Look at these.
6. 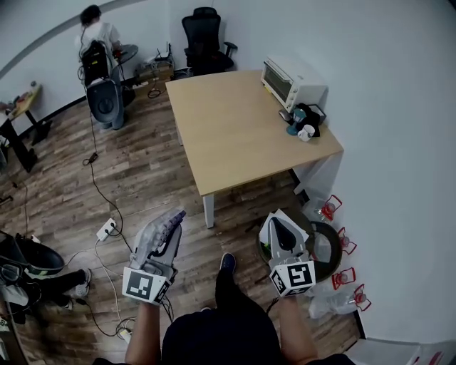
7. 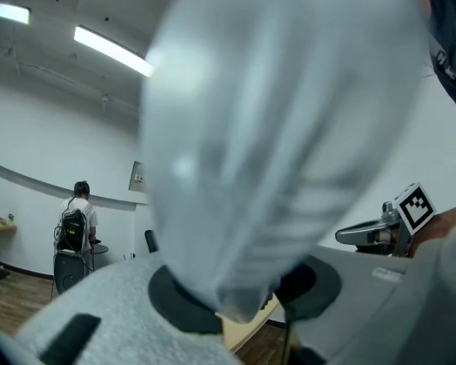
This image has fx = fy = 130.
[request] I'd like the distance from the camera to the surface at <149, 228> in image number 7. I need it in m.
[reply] 2.13 m
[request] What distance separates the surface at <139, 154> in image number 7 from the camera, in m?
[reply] 2.21 m
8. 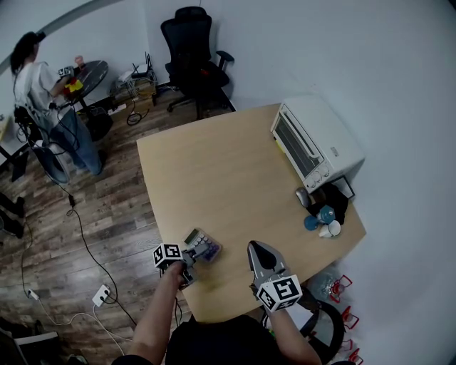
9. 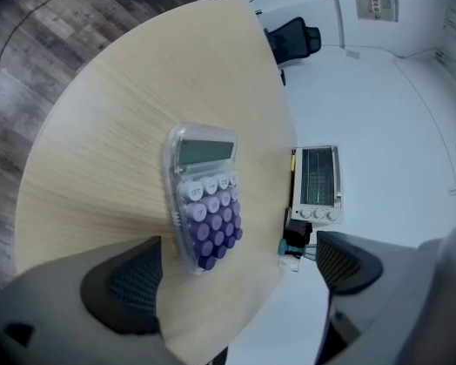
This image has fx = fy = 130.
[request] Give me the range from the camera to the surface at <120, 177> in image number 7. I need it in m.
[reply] 1.90 m
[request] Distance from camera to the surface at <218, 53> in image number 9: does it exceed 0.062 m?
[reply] yes
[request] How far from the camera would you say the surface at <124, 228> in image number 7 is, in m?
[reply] 1.84 m
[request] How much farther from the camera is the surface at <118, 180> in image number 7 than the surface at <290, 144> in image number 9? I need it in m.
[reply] 1.24 m
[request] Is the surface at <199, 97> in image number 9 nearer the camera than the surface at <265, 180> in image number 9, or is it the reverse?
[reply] the surface at <199, 97> in image number 9
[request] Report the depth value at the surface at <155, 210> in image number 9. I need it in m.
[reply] 0.11 m
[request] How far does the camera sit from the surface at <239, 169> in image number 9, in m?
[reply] 0.23 m
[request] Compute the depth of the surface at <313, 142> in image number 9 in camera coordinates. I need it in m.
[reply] 0.87 m
